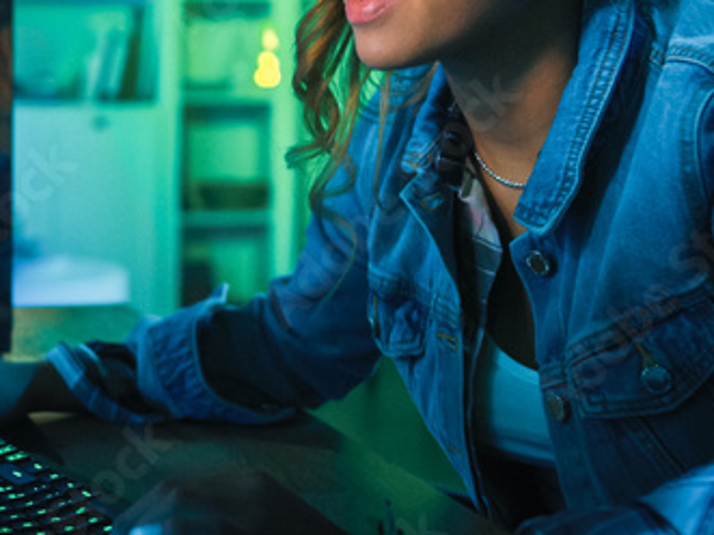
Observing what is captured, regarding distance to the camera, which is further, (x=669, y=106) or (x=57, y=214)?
(x=57, y=214)

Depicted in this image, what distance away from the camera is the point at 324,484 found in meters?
1.03

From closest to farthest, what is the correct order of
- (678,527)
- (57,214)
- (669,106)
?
(678,527), (669,106), (57,214)

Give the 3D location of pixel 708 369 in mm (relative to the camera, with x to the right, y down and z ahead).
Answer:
(232, 67, 1034)

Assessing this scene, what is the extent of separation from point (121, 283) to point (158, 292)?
5.4 inches

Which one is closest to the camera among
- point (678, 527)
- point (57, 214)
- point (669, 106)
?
point (678, 527)

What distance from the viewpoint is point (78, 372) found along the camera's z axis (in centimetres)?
115

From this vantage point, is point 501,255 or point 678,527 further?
point 501,255

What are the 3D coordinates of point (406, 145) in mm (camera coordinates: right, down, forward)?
(40, -101, 1223)

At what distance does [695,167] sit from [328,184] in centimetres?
39

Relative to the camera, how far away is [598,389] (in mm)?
1066

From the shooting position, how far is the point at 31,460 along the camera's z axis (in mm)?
914

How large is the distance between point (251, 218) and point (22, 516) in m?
3.22

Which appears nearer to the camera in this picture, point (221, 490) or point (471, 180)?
point (221, 490)

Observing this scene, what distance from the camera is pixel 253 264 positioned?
164 inches

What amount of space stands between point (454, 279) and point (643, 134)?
0.62 feet

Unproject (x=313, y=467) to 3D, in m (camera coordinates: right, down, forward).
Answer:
(-0.03, 0.14, 1.07)

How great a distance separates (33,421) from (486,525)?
38cm

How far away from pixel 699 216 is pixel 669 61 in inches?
4.6

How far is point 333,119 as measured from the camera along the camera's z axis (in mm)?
1360

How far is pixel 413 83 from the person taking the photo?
1.29 meters

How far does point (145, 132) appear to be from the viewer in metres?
3.84

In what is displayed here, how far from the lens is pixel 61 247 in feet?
12.5
